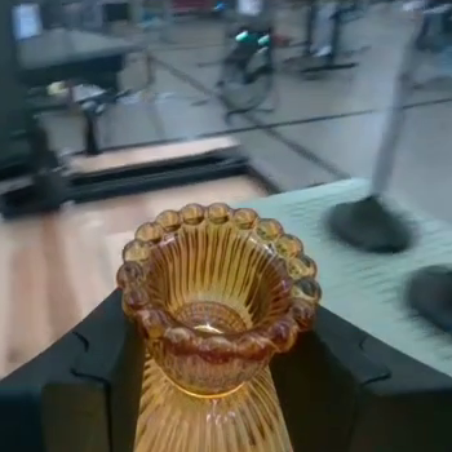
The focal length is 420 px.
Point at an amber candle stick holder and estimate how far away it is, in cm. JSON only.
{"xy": [221, 288], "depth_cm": 10.0}
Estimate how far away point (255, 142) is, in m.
2.914
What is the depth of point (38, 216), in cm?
62.4
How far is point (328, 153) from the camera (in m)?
2.716
